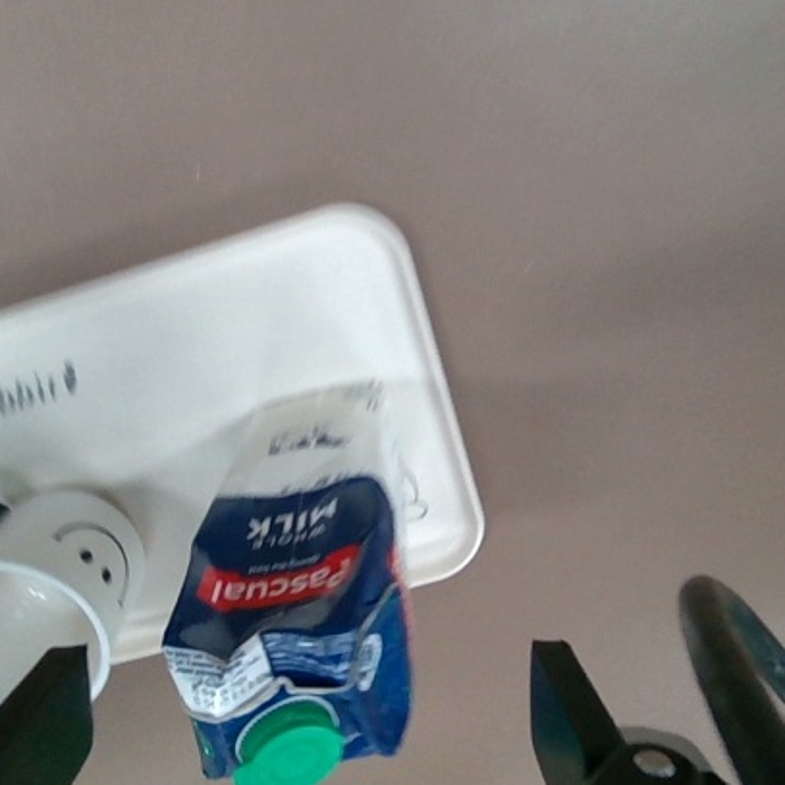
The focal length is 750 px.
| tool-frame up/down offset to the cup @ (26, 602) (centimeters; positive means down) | 8 |
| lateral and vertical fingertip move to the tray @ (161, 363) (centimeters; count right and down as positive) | [-9, -4] |
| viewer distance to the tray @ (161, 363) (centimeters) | 40 |
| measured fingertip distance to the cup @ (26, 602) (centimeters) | 29 |
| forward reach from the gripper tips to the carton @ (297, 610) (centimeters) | 5 |
